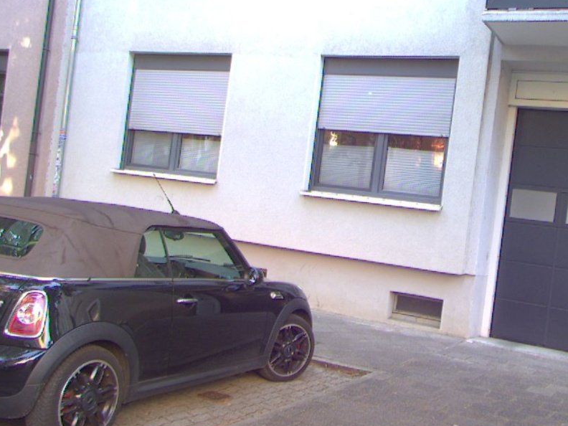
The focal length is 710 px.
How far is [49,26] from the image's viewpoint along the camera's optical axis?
43.8 ft

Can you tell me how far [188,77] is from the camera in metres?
11.7

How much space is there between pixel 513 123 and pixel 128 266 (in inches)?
242

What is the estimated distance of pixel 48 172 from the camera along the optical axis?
1320 cm

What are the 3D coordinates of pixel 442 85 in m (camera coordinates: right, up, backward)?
(2.11, 1.62, -9.24)

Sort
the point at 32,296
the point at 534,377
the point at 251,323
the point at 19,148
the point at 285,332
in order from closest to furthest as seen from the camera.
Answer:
the point at 32,296 → the point at 251,323 → the point at 285,332 → the point at 534,377 → the point at 19,148

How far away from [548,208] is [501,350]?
1.98 m

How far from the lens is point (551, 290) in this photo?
883cm

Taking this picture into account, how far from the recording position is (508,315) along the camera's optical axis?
30.0ft

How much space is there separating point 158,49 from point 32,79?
9.62 ft

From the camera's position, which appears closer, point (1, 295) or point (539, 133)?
point (1, 295)

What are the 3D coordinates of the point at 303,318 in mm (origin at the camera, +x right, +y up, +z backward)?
(197, -983, -6836)

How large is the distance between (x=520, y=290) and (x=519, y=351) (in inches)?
38.8

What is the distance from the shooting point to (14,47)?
1395 centimetres

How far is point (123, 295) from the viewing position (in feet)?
15.4

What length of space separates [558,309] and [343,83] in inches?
167

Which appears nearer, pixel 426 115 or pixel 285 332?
pixel 285 332

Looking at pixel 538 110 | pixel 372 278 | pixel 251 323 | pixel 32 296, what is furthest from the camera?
pixel 372 278

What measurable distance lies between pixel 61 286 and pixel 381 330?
555 centimetres

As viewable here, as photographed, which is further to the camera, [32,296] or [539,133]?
[539,133]

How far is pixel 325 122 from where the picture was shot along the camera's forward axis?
33.5 feet

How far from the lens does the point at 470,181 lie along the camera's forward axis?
8832 millimetres

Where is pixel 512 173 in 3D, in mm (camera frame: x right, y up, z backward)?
(3073, 515, -9204)
